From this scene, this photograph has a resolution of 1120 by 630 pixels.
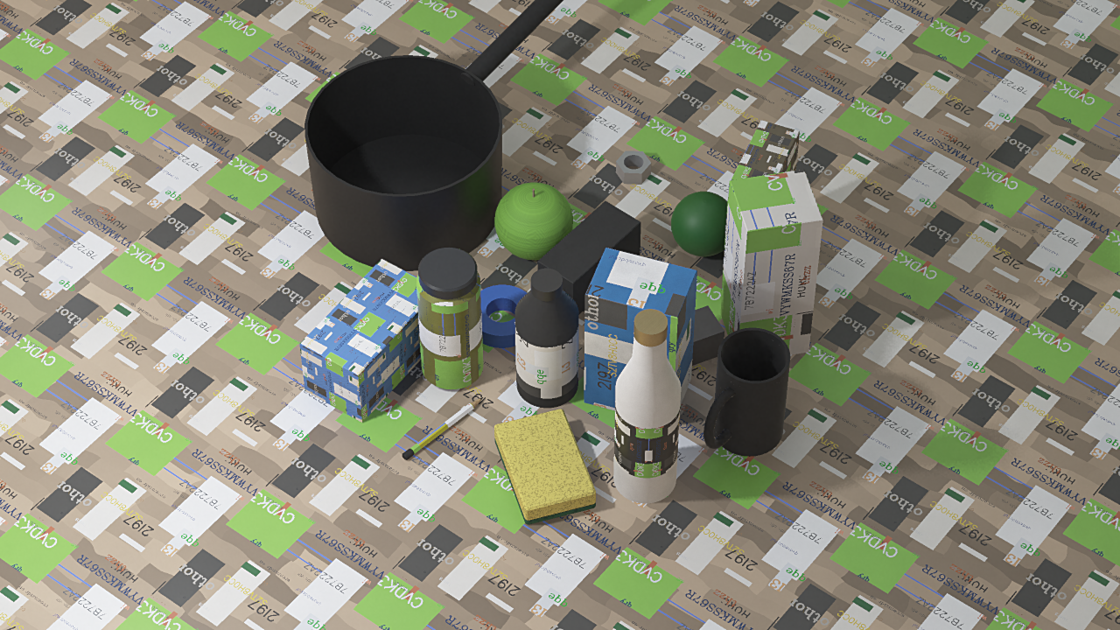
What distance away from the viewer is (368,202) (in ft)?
8.785

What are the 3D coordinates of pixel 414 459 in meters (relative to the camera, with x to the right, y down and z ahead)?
(-0.140, 0.139, 2.596)

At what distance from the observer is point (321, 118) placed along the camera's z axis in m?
2.778

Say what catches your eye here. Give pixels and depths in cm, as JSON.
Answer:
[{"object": "box", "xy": [365, 343], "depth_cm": 259.4}, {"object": "mug", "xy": [749, 393], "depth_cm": 252.5}]

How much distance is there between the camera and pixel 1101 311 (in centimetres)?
271.6

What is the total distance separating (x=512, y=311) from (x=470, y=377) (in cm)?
10.6

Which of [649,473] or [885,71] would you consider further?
[885,71]

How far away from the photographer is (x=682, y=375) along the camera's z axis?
260.7cm

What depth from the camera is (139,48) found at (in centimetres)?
296.4

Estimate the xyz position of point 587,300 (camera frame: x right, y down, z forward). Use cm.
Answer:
(2.6, -1.3, 252.3)

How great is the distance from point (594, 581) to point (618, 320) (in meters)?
0.244

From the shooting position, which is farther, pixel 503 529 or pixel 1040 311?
pixel 1040 311

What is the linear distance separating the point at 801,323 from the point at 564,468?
284 millimetres

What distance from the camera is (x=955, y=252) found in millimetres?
2769

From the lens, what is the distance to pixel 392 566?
2.515 meters

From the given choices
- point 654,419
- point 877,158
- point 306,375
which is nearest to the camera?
point 654,419

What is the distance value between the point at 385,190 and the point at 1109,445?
786mm

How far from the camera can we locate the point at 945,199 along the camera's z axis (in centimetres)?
281.7
